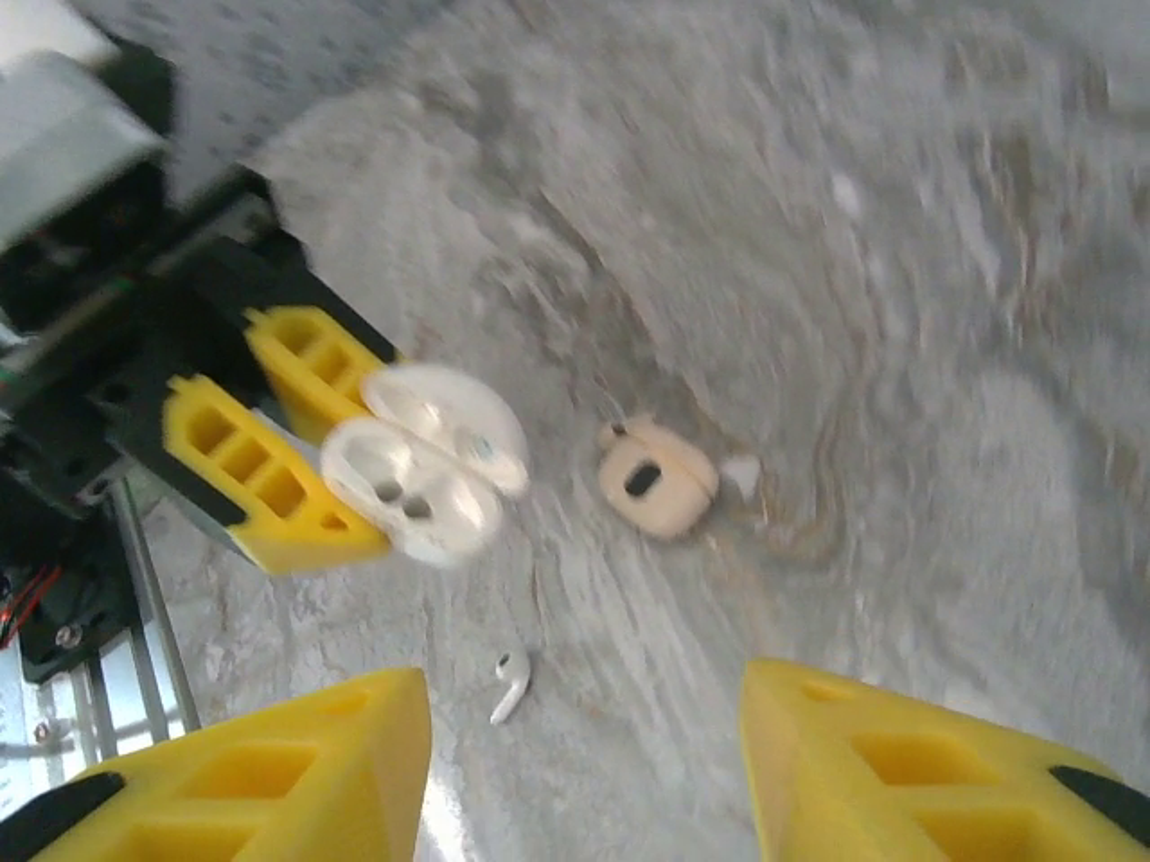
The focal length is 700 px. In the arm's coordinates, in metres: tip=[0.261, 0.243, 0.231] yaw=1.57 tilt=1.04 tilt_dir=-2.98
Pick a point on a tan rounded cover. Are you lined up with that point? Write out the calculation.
Tan rounded cover: at (654, 478)
Going straight down, the gripper lands at: (741, 814)
Error right in the image: about -0.017 m
Error up in the image: about 0.134 m
Image right, in the arm's axes = (cos(yaw), sin(yaw)) = (cos(1.57), sin(1.57)) = (0.001, 1.000)
Image up, in the arm's axes = (-sin(yaw), cos(yaw)) = (-1.000, 0.001)
Move = error right * image right + error up * image up = -0.017 * (0.001, 1.000) + 0.134 * (-1.000, 0.001) = (-0.134, -0.017) m
Goal = tip + move = (0.261, 0.243) + (-0.134, -0.017) = (0.127, 0.226) m
Length of the move = sqrt((-0.134)^2 + (-0.017)^2) = 0.135 m
Lined up (within 0.02 m)? 0.135 >= 0.02, so no
